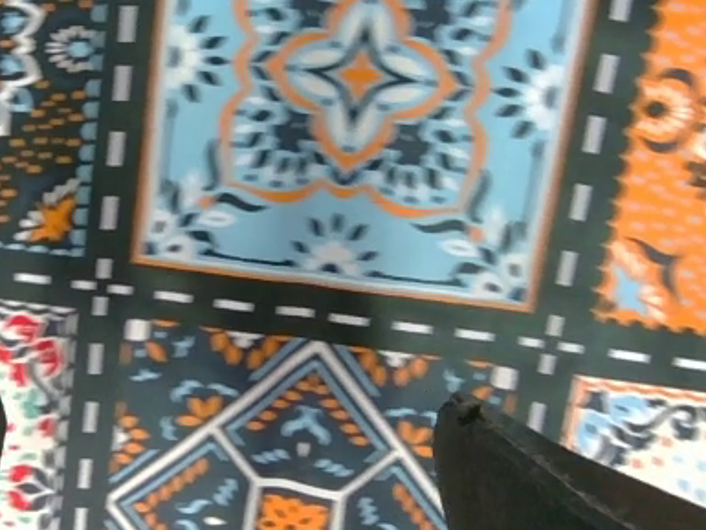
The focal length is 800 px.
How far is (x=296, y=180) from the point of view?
0.200m

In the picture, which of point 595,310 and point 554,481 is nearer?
point 554,481

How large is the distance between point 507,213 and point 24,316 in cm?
12.6

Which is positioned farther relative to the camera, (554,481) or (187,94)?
(187,94)

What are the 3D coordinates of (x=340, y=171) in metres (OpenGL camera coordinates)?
(-0.004, 0.023, -0.200)

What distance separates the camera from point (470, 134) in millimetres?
201

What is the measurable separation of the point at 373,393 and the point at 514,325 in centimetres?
3.9

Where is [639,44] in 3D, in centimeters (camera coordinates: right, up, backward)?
(6.6, 5.1, -20.1)

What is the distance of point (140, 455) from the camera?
0.673ft

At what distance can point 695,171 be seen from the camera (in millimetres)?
205

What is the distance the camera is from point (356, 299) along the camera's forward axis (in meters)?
0.203

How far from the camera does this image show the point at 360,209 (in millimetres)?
201

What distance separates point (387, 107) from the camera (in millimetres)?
199

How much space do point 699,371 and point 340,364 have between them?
0.088 meters

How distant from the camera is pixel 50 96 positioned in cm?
19.5

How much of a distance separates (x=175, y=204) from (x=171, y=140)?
0.016 meters

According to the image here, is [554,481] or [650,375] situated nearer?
[554,481]

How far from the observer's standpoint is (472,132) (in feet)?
0.660

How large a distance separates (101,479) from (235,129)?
0.329 feet

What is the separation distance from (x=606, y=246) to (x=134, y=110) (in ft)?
0.397

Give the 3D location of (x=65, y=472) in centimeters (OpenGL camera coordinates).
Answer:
(-7.8, -5.7, -20.5)
